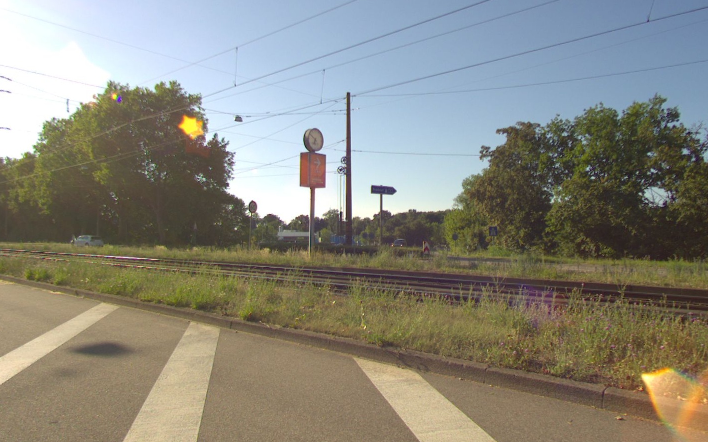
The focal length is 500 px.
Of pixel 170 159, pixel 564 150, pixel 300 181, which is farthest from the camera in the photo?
pixel 170 159

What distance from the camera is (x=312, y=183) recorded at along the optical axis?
20.2 meters

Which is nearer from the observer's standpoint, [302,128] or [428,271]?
[428,271]

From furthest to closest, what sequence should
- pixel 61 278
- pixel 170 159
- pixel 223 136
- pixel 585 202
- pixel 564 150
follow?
pixel 223 136
pixel 170 159
pixel 564 150
pixel 585 202
pixel 61 278

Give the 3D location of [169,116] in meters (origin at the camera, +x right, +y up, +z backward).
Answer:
(-19.91, 10.97, -54.08)

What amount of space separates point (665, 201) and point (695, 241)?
11.1 ft

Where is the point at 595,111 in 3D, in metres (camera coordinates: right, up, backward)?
(18.19, 7.98, -37.37)

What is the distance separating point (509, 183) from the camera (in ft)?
154

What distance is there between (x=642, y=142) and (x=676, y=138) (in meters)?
2.47

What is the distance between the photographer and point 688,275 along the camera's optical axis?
37.0 ft

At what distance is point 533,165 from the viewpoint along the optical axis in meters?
43.2

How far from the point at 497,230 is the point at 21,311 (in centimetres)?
4054

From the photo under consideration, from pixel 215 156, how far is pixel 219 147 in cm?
184

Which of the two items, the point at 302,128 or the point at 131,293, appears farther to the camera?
the point at 302,128

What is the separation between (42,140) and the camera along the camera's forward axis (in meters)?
73.0

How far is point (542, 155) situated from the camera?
130 ft

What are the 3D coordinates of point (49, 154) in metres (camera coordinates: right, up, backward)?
(-37.74, 8.06, -62.47)

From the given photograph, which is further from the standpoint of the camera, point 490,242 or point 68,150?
point 68,150

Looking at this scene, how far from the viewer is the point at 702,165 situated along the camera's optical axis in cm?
2915

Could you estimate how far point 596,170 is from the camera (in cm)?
3866

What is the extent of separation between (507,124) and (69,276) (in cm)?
3938

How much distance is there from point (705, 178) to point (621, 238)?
7493 millimetres

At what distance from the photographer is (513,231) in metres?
42.9
